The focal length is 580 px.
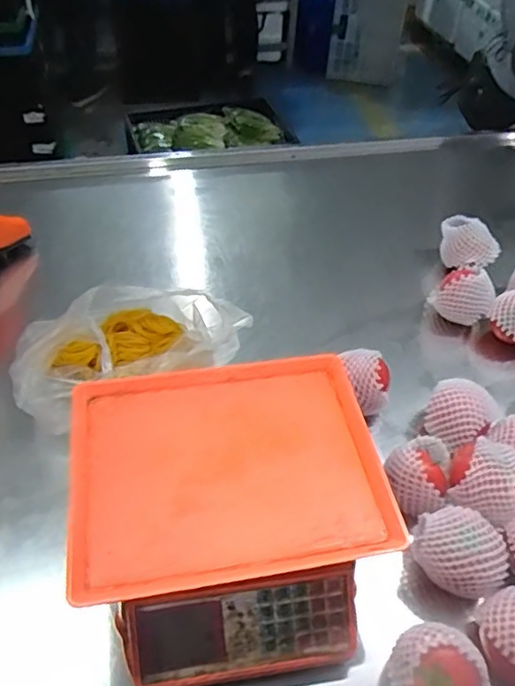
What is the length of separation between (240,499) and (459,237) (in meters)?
0.61

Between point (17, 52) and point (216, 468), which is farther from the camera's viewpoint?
point (17, 52)

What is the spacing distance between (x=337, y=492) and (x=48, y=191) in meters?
0.84

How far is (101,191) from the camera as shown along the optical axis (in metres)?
1.12

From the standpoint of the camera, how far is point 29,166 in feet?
3.80

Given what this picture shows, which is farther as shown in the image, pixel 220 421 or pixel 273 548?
pixel 220 421

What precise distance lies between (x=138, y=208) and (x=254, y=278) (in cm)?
28.3

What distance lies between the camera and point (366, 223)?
1.09 meters

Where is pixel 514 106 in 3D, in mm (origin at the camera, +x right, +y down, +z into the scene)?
(591, -544, 1333)

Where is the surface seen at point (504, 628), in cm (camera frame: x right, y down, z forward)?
(23.1, 26.6, 54.6)

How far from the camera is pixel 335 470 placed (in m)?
0.58

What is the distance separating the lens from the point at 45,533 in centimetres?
65.1

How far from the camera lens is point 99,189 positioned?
44.20 inches

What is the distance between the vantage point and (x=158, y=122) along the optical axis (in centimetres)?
228.8

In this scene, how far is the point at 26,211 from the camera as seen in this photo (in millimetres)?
1066

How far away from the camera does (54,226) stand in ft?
3.40

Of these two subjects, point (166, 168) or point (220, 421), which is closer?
point (220, 421)

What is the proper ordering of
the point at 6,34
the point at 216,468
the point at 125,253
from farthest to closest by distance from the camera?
the point at 6,34 > the point at 125,253 > the point at 216,468

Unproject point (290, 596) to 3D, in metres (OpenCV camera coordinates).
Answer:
(0.030, 0.233, 0.538)

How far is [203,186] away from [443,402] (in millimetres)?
675

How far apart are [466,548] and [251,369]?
0.29 meters

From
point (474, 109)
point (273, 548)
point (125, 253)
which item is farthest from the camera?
point (474, 109)

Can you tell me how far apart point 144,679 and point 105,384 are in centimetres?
28.5
